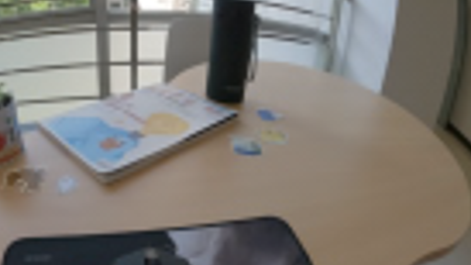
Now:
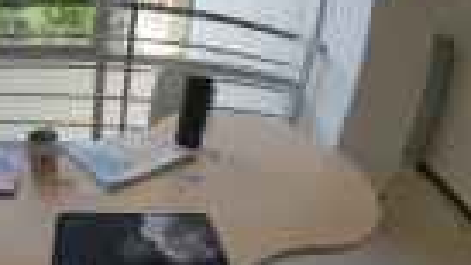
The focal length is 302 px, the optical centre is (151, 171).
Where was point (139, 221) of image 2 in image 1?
[160, 247]
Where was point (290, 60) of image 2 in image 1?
[315, 8]
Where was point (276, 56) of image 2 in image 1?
[300, 4]
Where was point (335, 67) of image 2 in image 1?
[366, 15]
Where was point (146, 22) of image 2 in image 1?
out of view
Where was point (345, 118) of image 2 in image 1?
[385, 72]
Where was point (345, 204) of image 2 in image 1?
[438, 178]
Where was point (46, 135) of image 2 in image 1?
out of view
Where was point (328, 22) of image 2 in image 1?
out of view
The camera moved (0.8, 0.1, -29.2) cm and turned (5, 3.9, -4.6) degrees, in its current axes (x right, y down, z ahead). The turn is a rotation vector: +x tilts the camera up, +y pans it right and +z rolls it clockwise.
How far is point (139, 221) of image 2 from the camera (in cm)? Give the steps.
Match in image 1: (160, 247)
Lens distortion: small
Corrected for the turn = (160, 247) rotated by (-5, -3.9, 4.6) degrees = (132, 275)
Shift in y = 275 - 221 = 54 px
Pixels from centre = 275 - 171 = 104 px
Depth = (focal length · move down - pixels from centre · move ahead) / shift = (302 · 0.1 - 104 · (-29.2)) / 54 = (30.2 - (-3036.8)) / 54 = 3067 / 54 = 56.8 cm
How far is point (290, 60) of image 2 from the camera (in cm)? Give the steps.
Match in image 1: (315, 8)
Lens distortion: too large to triangulate
Depth ≈ 202.6 cm
